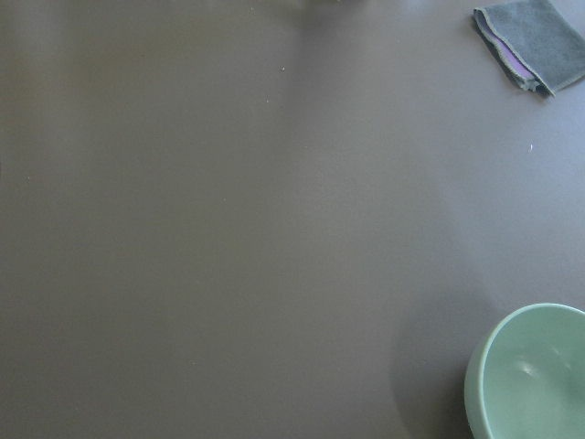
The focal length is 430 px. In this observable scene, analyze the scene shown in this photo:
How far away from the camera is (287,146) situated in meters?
0.384

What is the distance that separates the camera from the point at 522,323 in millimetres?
307

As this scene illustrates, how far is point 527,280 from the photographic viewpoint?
371mm

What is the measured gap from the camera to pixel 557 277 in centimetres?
37.7

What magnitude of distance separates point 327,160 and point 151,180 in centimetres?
15.3

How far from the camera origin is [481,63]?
475 mm

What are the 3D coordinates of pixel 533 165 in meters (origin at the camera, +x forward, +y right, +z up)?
(0.426, 0.241, 0.056)

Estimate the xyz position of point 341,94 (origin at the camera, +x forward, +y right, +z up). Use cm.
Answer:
(42.0, 4.8, 12.6)

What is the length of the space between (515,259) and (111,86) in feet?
1.278

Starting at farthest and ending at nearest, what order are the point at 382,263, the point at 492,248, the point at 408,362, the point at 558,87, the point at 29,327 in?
the point at 558,87 → the point at 492,248 → the point at 382,263 → the point at 408,362 → the point at 29,327

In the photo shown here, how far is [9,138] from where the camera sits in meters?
0.340

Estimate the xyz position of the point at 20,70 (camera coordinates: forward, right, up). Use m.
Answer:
(0.368, -0.237, 0.131)

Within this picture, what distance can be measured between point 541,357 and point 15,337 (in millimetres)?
382

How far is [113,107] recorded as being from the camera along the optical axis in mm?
369

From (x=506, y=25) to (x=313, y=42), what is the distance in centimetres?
24.2

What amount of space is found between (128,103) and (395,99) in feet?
0.838

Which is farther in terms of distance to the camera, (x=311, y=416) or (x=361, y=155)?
(x=361, y=155)

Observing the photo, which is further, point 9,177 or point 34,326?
point 9,177

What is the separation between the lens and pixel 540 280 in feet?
1.225

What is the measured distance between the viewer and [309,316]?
12.74 inches

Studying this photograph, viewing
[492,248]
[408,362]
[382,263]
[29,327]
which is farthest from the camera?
[492,248]

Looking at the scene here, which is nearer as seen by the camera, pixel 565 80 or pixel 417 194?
pixel 417 194

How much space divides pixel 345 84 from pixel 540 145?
212 millimetres
